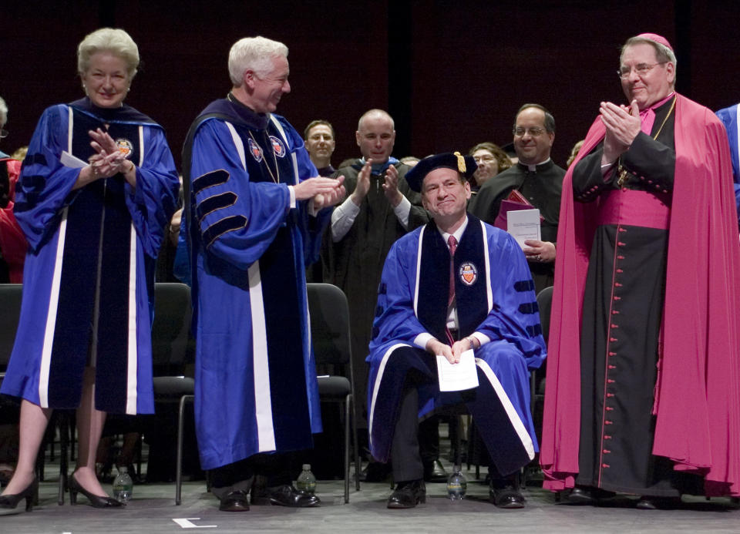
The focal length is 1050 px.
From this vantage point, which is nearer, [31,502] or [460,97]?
[31,502]

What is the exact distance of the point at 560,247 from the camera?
196 inches

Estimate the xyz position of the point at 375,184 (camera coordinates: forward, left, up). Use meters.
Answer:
(6.24, -0.03, 0.49)

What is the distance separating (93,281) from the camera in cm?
463

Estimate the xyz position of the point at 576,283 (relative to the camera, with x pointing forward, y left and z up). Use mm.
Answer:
(4887, -960, -75)

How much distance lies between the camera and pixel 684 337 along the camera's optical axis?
4570 mm

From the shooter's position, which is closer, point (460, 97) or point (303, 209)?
point (303, 209)

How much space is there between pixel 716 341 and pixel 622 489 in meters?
0.77

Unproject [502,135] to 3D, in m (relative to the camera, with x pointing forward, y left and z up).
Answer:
(9.84, -1.24, 1.24)

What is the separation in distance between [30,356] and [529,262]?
9.20 feet

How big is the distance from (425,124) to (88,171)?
5341mm

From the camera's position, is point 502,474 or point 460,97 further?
point 460,97

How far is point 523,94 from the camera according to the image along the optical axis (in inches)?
384

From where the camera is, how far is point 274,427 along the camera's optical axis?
461 centimetres

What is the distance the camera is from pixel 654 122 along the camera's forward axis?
191 inches

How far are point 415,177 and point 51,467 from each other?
3.08m

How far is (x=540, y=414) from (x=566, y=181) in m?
1.81

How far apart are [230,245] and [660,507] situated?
2.20 m

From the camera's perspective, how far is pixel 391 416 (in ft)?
15.4

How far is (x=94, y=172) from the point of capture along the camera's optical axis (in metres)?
4.52

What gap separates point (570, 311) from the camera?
4852 millimetres
